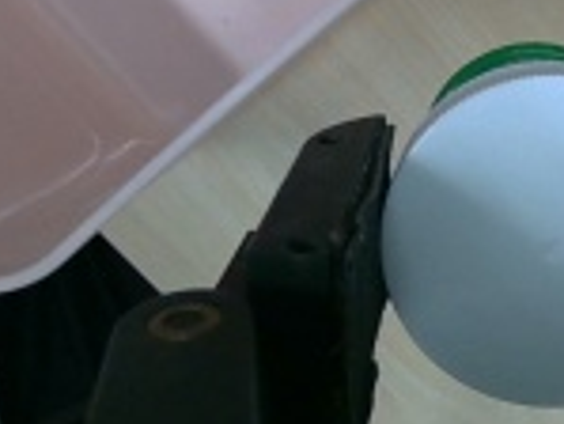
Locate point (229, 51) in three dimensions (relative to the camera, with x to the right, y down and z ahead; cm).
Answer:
(-1.7, -5.4, 28.3)

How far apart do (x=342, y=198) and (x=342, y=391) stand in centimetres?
1.8

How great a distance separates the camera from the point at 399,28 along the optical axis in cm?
27.2

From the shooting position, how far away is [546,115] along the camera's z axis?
0.083m

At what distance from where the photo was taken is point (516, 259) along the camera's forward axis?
8.7 cm

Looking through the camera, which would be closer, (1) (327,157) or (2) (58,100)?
(1) (327,157)

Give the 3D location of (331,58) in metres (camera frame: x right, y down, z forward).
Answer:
(0.017, -0.052, 0.279)

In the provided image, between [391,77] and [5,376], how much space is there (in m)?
0.213

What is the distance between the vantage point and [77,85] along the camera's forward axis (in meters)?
0.299

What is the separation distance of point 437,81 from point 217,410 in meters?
0.227

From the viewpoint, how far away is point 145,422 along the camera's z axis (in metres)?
0.062

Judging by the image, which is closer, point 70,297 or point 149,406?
point 149,406

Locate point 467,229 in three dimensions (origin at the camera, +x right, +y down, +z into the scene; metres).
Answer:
(0.020, 0.002, 0.087)

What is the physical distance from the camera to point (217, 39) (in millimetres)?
284

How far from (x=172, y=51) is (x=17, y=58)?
5.1cm

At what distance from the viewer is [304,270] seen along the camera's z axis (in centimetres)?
7.3

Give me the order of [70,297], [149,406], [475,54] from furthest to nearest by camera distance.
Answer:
[70,297]
[475,54]
[149,406]

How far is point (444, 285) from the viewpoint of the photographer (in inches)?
3.52

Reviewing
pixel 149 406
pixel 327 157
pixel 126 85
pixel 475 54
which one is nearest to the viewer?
pixel 149 406

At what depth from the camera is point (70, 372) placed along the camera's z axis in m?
0.379

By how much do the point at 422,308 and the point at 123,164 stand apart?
0.224 meters

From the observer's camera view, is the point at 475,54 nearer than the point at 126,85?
Yes

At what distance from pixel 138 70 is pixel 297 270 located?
23.2 cm
